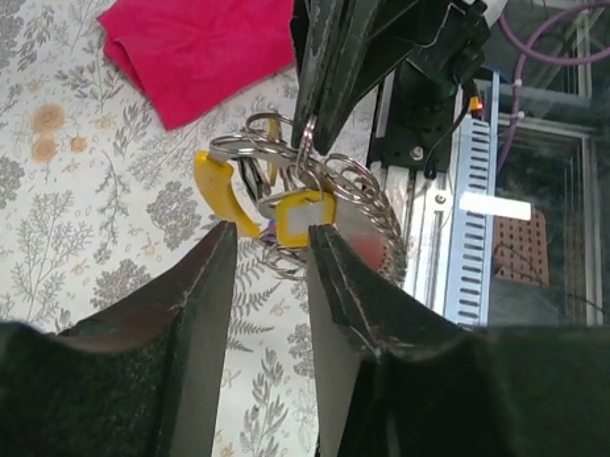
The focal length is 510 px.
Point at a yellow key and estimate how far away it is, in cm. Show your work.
Location: (308, 208)
Endpoints: (276, 218), (333, 218)
Size in the image = 333 - 276 = 57 px
Real size ~ 2.1 cm
Distance from the camera = focal length * real size / size in the image = 510 * 2.1 / 57 = 18.8 cm
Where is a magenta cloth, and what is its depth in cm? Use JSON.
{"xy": [196, 34], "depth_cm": 60.8}
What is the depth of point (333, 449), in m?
0.083
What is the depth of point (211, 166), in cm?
19.7
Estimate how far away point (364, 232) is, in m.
0.188
